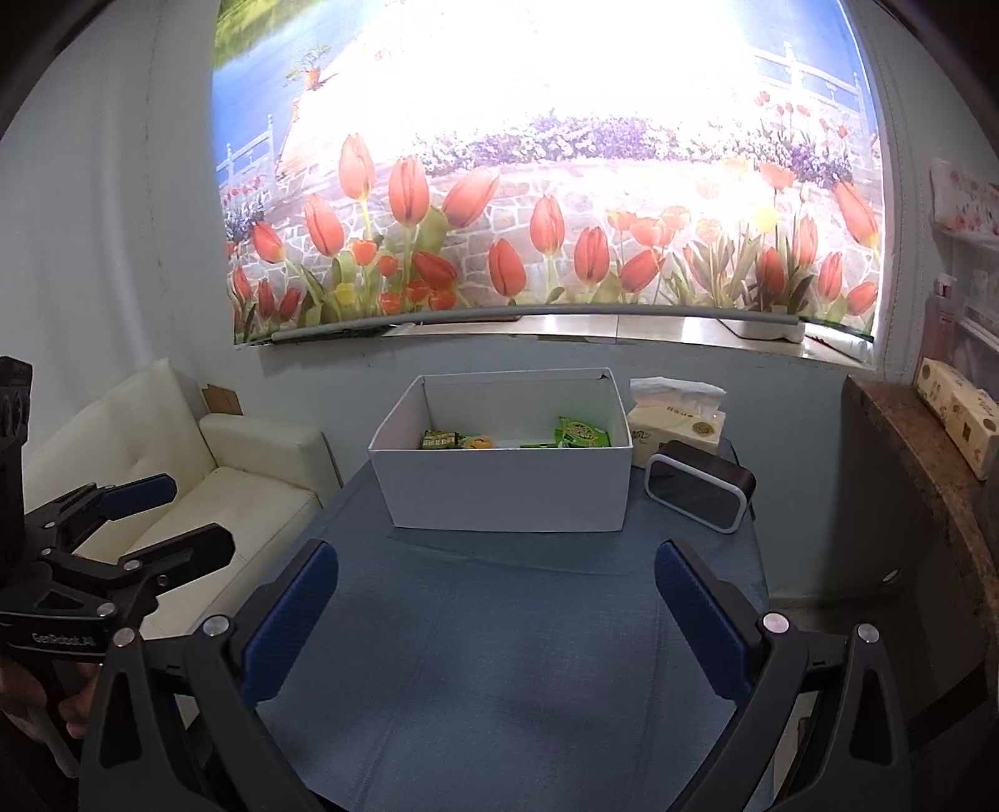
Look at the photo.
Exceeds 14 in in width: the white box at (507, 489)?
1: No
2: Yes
1

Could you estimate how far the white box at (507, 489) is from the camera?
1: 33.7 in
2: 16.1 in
2

